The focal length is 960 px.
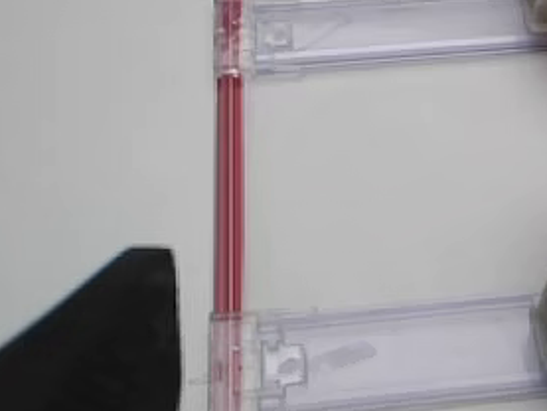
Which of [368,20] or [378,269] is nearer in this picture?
[378,269]

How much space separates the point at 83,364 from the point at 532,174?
296 mm

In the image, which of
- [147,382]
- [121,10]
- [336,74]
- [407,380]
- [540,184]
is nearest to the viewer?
[147,382]

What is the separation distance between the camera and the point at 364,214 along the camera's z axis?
0.36m

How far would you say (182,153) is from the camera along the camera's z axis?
1.265 feet

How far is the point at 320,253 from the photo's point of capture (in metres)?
0.36

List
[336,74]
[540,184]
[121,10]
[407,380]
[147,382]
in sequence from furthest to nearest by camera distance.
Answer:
[121,10], [336,74], [540,184], [407,380], [147,382]

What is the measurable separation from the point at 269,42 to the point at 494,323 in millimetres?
151

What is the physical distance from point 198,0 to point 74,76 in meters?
0.06

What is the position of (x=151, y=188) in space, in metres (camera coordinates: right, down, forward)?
(-0.046, -0.007, 0.380)

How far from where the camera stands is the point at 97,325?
100 mm

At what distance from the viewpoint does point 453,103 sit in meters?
0.38

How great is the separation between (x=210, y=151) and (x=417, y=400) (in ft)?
0.41

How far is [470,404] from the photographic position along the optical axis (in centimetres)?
33.0

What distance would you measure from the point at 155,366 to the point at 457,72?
29.9 cm

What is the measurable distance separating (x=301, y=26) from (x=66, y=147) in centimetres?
10.6

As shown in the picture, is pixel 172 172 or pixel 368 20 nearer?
pixel 172 172

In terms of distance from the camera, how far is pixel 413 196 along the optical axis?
0.37 metres

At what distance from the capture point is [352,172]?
0.37m

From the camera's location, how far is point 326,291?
353 millimetres

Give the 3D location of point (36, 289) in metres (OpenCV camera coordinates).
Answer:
(-0.083, 0.029, 0.366)

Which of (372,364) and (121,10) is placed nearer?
(372,364)

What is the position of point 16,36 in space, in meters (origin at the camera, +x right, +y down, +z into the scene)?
(-0.107, -0.071, 0.420)
